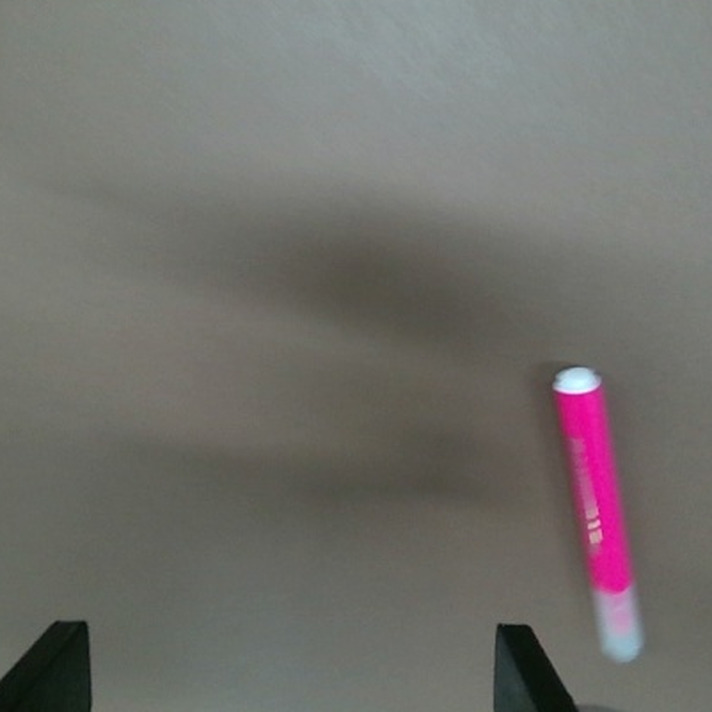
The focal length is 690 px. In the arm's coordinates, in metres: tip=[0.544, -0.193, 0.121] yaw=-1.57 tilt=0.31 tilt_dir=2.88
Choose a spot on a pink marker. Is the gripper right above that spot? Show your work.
Pink marker: pixel (577, 387)
Spot straight below the gripper: (335, 416)
Error right in the image ≈ 0.092 m
Error up in the image ≈ 0.016 m
Image right, in the arm's axes = (cos(yaw), sin(yaw)) = (cos(-1.57), sin(-1.57)) = (0.001, -1.000)
Image up, in the arm's axes = (-sin(yaw), cos(yaw)) = (1.000, 0.001)
Move = error right * image right + error up * image up = 0.092 * (0.001, -1.000) + 0.016 * (1.000, 0.001) = (0.016, -0.092) m
New position = tip + move = (0.544, -0.193) + (0.016, -0.092) = (0.560, -0.285) m
Length of the move = sqrt(0.016^2 + (-0.092)^2) = 0.093 m
Lined up (within 0.02 m)? 0.093 >= 0.02, so no
